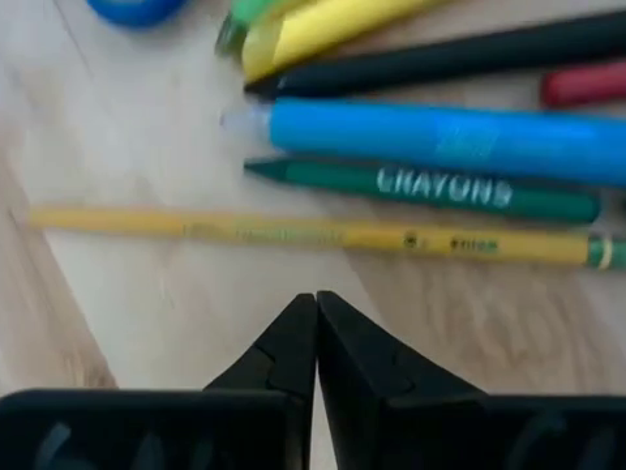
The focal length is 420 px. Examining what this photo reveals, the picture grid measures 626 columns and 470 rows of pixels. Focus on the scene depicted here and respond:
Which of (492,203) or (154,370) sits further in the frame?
(154,370)

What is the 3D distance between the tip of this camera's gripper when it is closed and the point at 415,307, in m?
0.027

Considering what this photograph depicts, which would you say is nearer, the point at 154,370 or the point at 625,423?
the point at 625,423

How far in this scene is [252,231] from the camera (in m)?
0.122

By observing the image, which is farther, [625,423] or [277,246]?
[277,246]

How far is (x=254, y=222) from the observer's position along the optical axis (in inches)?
4.80

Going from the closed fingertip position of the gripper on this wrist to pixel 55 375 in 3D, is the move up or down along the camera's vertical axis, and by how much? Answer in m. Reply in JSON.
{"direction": "down", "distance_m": 0.028}

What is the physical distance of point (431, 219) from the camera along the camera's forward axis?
0.376ft

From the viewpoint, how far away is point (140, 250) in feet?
0.429

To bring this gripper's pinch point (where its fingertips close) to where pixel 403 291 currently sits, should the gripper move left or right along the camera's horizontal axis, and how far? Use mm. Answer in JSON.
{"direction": "right", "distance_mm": 23}

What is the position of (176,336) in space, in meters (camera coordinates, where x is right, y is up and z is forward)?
(-0.043, -0.032, 0.129)

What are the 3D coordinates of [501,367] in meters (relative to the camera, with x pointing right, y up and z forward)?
(0.048, -0.034, 0.112)

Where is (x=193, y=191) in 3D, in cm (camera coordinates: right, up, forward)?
(-3.6, 1.3, 12.6)

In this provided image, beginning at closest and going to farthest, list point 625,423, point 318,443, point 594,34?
point 625,423 < point 594,34 < point 318,443

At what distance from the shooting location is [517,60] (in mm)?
105

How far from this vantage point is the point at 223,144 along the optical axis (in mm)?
124

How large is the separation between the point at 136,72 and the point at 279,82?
5.1 cm

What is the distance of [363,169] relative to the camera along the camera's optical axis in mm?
113

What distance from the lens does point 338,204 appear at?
0.390 feet

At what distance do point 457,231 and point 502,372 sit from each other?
0.126ft

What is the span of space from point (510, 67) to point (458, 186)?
3.1cm

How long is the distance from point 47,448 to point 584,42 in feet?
0.409

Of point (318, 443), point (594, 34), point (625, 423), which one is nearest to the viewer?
point (625, 423)

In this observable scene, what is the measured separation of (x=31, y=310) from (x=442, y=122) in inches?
5.67

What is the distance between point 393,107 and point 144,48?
0.080 m

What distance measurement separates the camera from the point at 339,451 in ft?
0.276

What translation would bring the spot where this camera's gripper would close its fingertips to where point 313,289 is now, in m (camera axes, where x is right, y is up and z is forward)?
(-0.001, 0.005, 0.011)
